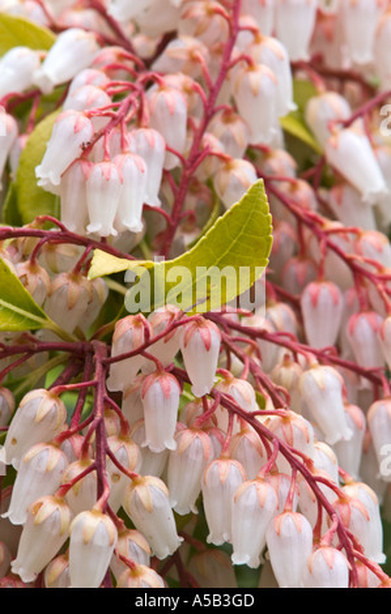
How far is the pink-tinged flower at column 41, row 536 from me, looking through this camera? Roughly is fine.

That's 15 cm.

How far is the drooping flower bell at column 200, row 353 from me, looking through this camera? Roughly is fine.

That's 16 cm.

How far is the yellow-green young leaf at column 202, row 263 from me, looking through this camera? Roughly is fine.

That's 16 cm.

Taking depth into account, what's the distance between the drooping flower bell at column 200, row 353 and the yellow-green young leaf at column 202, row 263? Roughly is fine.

approx 1 cm

